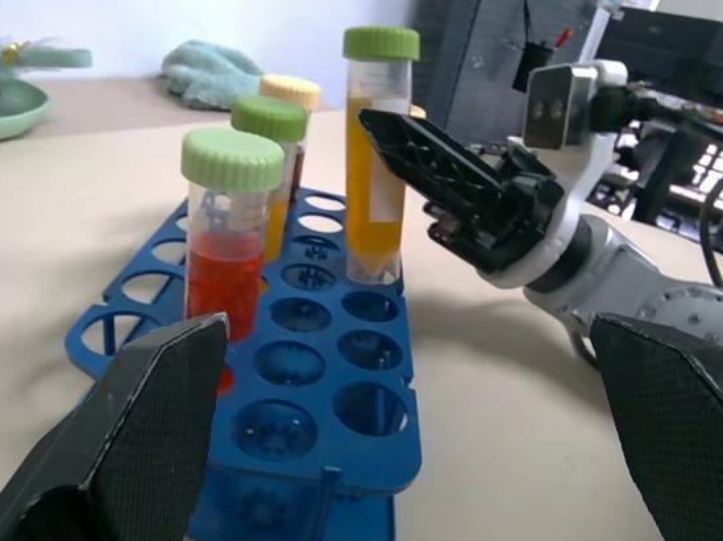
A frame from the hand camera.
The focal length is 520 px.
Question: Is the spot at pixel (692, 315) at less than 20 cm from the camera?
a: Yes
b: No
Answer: b

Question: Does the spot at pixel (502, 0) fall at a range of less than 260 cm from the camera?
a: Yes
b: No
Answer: a

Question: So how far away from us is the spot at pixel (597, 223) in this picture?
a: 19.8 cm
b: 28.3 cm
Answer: b

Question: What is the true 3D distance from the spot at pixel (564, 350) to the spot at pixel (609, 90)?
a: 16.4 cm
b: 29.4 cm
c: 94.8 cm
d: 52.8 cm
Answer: a

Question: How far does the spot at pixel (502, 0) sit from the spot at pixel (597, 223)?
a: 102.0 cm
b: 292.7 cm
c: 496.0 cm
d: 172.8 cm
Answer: a

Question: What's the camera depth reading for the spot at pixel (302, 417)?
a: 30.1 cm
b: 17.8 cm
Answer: b

